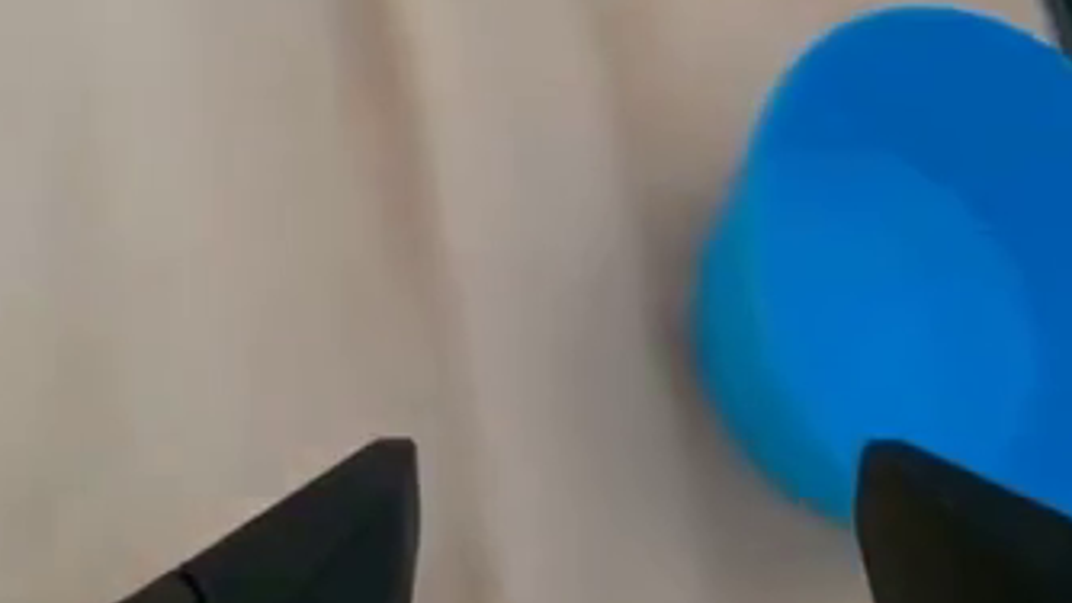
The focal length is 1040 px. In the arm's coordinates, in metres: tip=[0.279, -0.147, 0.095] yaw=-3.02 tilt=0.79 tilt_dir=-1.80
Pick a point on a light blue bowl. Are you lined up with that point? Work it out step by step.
Light blue bowl: at (964, 306)
Where the gripper would land if lowered straight down: (433, 600)
Gap right in the picture ≈ 0.127 m
Gap up in the picture ≈ 0.073 m
Picture right, in the arm's axes = (cos(yaw), sin(yaw)) = (cos(-3.02), sin(-3.02)) = (-0.993, -0.121)
Picture up, in the arm's axes = (-sin(yaw), cos(yaw)) = (0.121, -0.993)
Move = gap right × picture right + gap up × picture up = 0.127 × (-0.993, -0.121) + 0.073 × (0.121, -0.993) = (-0.117, -0.088) m
New position = tip + move = (0.279, -0.147) + (-0.117, -0.088) = (0.162, -0.235) m
Length of the move = √((-0.117)² + (-0.088)²) = 0.146 m
Lined up (within 0.02 m)? 0.146 ≥ 0.02, so no
